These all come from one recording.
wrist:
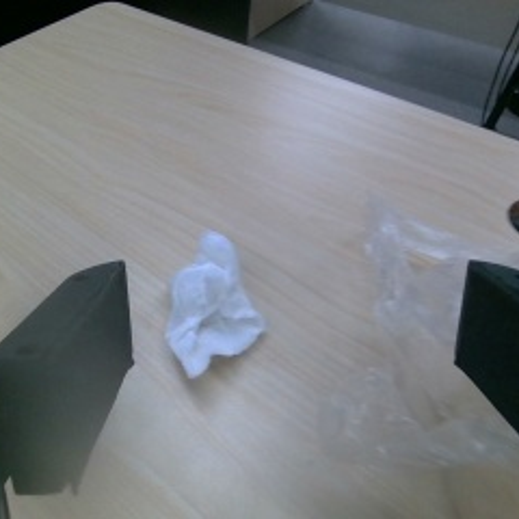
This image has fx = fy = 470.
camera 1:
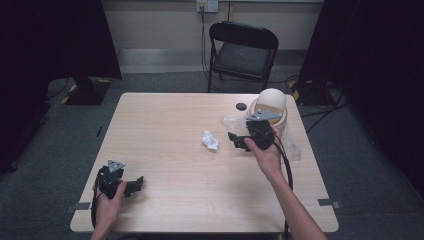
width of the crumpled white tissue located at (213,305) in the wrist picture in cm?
4.7 centimetres
